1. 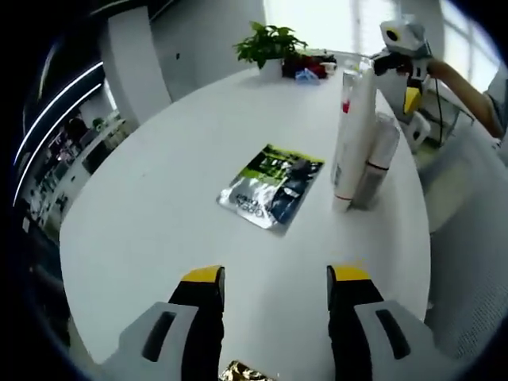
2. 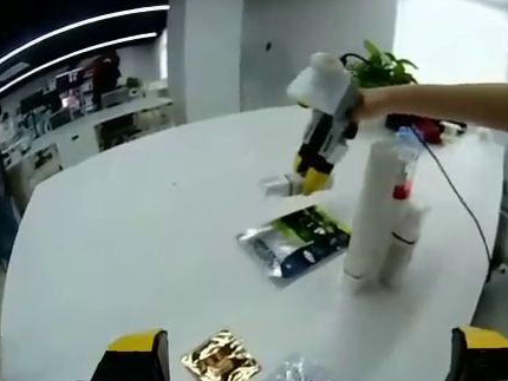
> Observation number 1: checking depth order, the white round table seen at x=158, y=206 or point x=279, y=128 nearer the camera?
the white round table seen at x=158, y=206
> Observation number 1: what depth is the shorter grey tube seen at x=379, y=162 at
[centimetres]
15 centimeters
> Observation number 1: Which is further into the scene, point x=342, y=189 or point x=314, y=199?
point x=314, y=199
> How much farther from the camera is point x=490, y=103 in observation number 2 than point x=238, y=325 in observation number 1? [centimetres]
7 centimeters
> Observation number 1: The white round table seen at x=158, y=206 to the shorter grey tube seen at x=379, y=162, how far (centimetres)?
35 centimeters
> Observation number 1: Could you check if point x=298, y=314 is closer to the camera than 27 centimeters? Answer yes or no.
yes
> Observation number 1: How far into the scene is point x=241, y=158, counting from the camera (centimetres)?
32 centimeters
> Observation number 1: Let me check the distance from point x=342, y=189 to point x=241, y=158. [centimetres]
20 centimeters
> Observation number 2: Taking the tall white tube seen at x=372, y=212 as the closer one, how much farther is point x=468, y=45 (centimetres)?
104 centimeters
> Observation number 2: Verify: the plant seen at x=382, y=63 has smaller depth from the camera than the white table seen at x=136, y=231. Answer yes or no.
no
